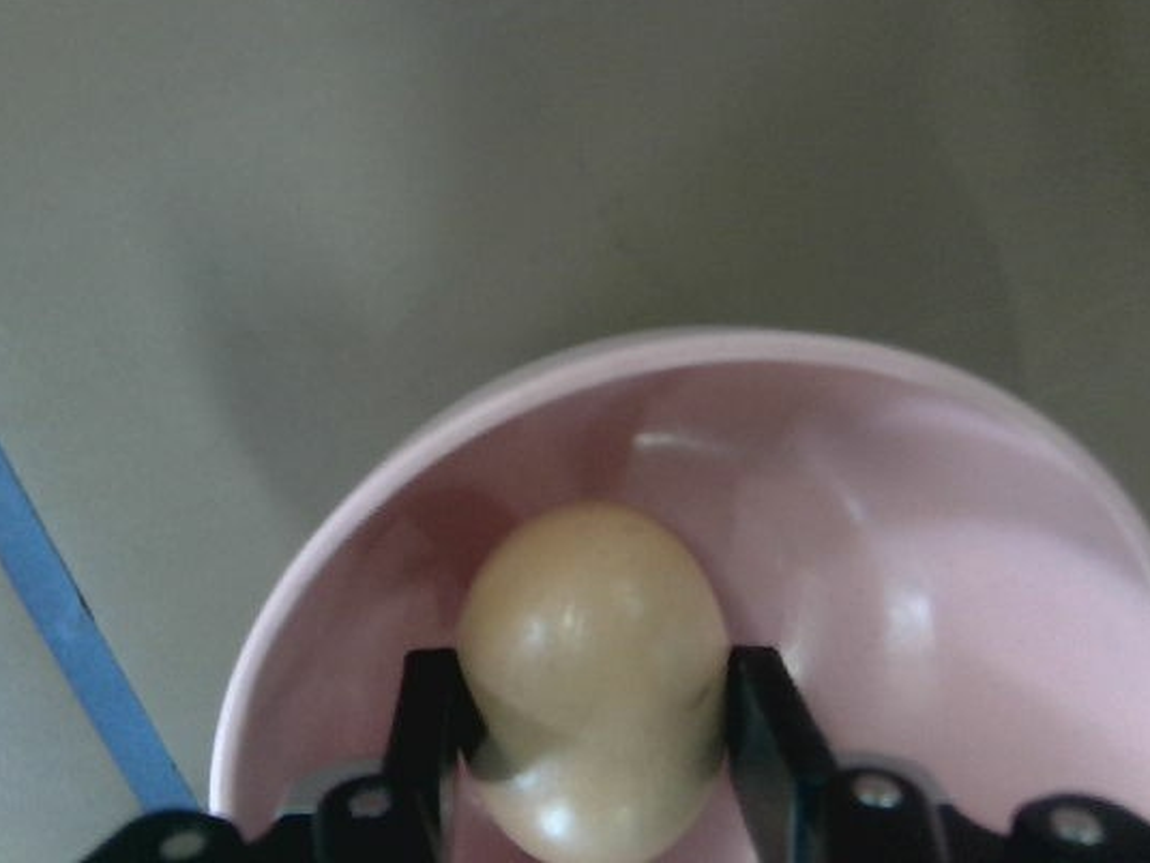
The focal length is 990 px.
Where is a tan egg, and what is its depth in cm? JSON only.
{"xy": [595, 642], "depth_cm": 13.9}
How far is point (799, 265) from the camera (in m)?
0.170
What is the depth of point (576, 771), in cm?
13.9
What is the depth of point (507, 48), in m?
0.158
